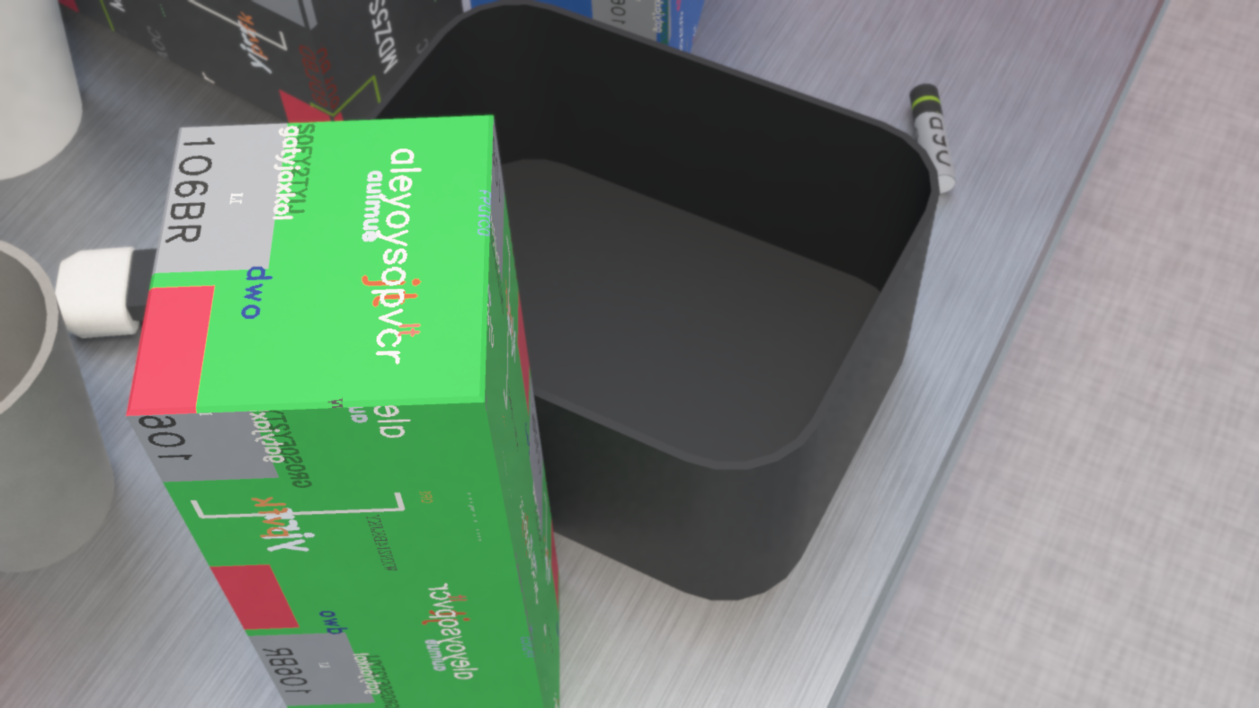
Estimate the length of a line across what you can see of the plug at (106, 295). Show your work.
Actual size ≈ 3.0 cm
Opposite edges: (106, 249), (106, 335)
Size in pixels = 335 - 249 = 86 px
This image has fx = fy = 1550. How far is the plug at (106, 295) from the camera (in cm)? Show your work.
Distance from the camera = focal length × actual size / size in pixels = 1550 × 3.0 / 86 = 54.1 cm
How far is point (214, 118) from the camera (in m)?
0.57
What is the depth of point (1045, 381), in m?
1.53
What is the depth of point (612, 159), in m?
0.54
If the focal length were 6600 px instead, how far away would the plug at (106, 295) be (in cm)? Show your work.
Distance from the camera = focal length × actual size / size in pixels = 6600 × 3.0 / 86 = 230.2 cm
